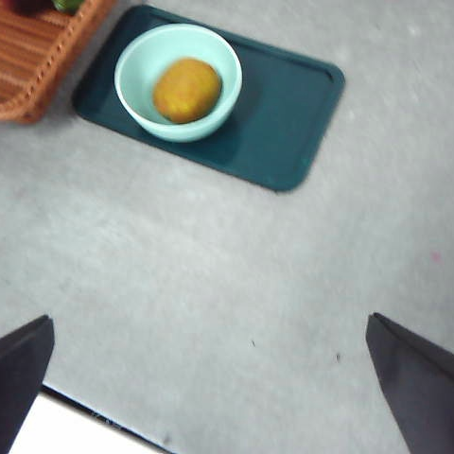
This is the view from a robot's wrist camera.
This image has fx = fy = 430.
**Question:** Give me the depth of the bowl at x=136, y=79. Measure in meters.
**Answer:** 0.429 meters

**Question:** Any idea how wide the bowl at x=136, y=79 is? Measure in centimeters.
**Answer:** 12.2 centimeters

